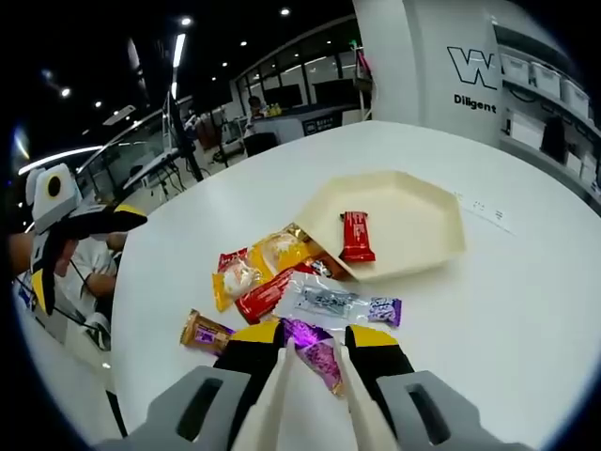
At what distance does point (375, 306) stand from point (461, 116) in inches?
100.29

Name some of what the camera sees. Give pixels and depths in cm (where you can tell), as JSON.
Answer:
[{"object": "purple packet", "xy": [315, 348], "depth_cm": 13.4}, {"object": "cream hexagonal tray", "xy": [418, 202], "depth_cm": 26.4}, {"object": "clear packet", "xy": [324, 301]}]

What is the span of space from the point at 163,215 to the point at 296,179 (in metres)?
0.377

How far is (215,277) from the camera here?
214 mm

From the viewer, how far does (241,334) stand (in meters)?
0.084

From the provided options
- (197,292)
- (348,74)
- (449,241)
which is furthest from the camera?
(348,74)

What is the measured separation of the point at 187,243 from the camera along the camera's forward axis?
30.1 cm

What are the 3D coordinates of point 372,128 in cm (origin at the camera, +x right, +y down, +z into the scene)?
(26.1, -46.0, 74.3)

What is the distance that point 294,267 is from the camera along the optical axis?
7.98 inches

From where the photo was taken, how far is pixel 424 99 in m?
1.646

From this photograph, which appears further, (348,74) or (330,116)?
(348,74)

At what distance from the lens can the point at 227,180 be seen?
0.499m

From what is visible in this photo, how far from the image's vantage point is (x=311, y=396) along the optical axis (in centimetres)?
11.4

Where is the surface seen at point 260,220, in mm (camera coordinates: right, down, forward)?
(-82, -23, 311)

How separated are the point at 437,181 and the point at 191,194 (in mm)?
623

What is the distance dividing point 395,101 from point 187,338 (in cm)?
262.4

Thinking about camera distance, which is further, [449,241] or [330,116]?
[330,116]

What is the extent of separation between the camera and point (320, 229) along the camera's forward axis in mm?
253
